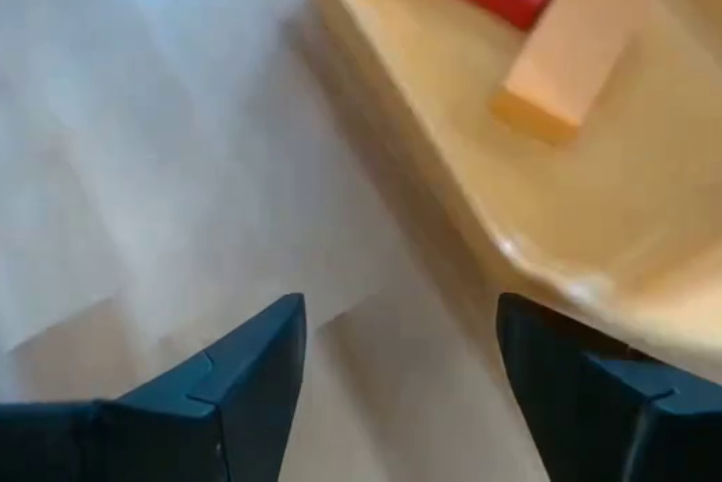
The end effector points straight at the smaller red bar after shifting 47 millimetres to the right and 76 millimetres up.
The orange block at (591,20) appears at a camera distance of 165 millimetres.
The alignment correction needed for the orange block at (591,20) in the end effector's frame is 72 millimetres to the right and 72 millimetres up.
